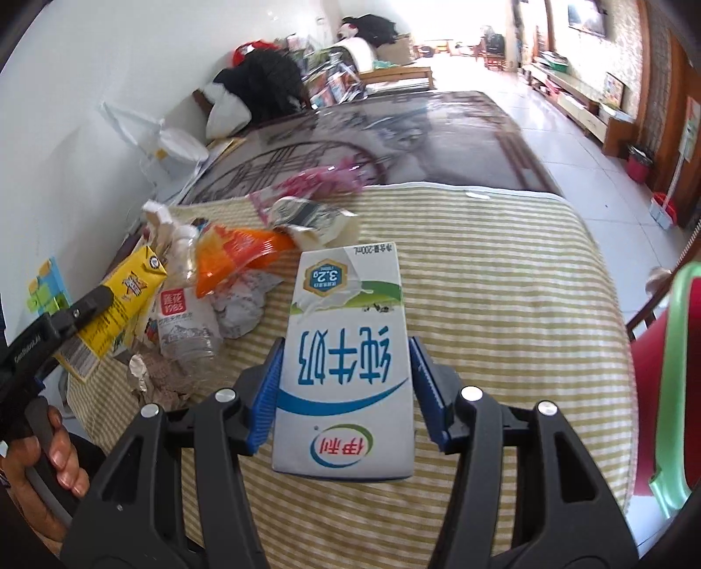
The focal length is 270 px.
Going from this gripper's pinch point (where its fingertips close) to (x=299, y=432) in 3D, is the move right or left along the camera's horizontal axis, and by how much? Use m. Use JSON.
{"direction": "left", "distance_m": 0.019}

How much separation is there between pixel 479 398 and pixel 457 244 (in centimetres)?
20.0

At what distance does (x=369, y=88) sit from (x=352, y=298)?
2.059m

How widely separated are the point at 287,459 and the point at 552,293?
0.760ft

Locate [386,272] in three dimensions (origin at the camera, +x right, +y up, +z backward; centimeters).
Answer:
(1.6, 0.1, -11.4)

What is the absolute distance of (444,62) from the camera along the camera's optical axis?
11.282ft

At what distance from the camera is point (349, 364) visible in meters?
0.093

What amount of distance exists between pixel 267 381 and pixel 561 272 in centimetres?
25.2

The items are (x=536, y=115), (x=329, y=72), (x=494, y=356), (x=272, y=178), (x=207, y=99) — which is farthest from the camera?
(x=536, y=115)

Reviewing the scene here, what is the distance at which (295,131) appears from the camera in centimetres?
55.9

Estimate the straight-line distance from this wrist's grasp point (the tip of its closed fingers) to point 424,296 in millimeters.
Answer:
114

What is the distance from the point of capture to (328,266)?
0.121 m

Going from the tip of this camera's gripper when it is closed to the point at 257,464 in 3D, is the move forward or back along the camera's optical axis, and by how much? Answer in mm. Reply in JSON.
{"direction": "forward", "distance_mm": 37}

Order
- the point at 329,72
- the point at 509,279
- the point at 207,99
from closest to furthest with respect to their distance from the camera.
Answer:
the point at 509,279 < the point at 207,99 < the point at 329,72

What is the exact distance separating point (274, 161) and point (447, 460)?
53.0cm

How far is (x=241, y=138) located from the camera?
2.110 feet

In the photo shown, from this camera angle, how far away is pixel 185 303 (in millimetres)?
201

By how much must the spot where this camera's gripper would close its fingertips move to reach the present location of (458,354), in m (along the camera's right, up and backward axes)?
(0.081, -0.024, -0.056)

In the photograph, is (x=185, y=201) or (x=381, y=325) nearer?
(x=381, y=325)

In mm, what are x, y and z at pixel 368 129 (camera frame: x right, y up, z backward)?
(37, 276, -462)

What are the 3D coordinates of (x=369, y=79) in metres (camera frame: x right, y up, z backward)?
(0.152, 1.432, -1.605)

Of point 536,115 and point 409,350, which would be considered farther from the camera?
point 536,115

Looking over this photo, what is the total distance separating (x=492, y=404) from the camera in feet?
0.215

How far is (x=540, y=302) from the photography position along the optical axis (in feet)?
0.607

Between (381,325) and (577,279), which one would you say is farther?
(577,279)

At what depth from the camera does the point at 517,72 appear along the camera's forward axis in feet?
8.765

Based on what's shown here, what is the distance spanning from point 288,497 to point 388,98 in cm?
75.5
